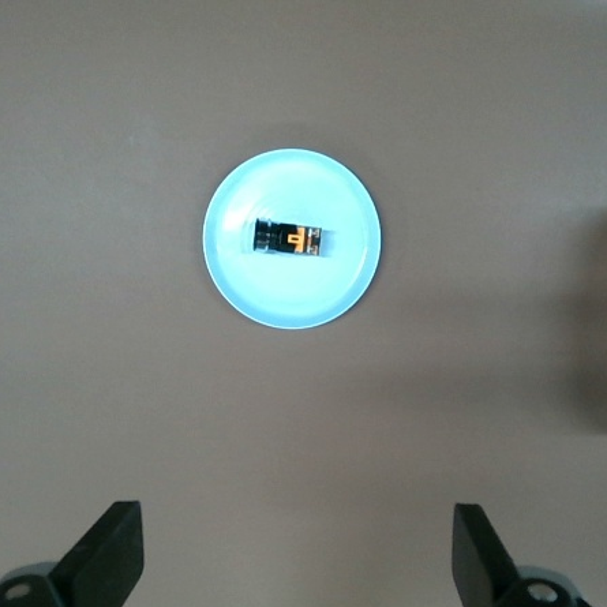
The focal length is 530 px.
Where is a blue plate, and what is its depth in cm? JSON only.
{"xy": [300, 187], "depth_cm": 55.6}
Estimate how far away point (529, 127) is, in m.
0.554
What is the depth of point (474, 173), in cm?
56.1
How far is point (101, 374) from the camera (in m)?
0.590
